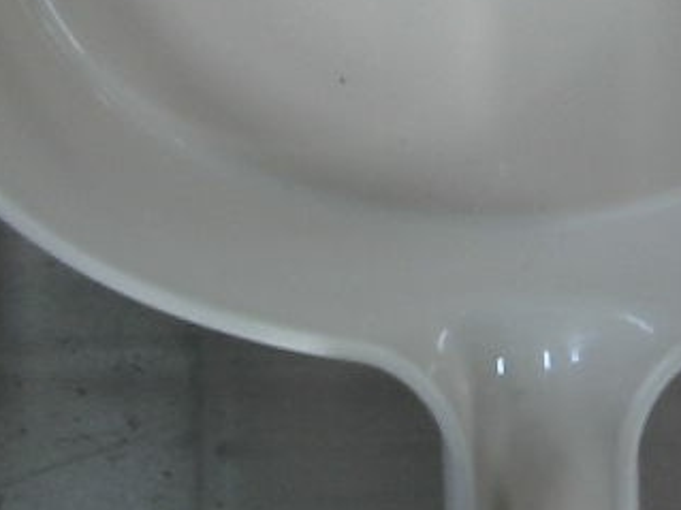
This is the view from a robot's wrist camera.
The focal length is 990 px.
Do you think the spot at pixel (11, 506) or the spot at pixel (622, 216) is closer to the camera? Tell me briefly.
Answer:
The spot at pixel (622, 216), it seems.
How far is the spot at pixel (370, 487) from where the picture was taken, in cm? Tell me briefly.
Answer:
About 38.5 centimetres.
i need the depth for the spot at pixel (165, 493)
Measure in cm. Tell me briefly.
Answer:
It's roughly 38.9 centimetres from the lens.
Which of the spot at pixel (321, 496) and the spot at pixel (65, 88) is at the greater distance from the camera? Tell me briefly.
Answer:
The spot at pixel (321, 496) sits farther back.
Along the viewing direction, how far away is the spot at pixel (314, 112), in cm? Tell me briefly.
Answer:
Roughly 20.7 centimetres from the viewpoint.
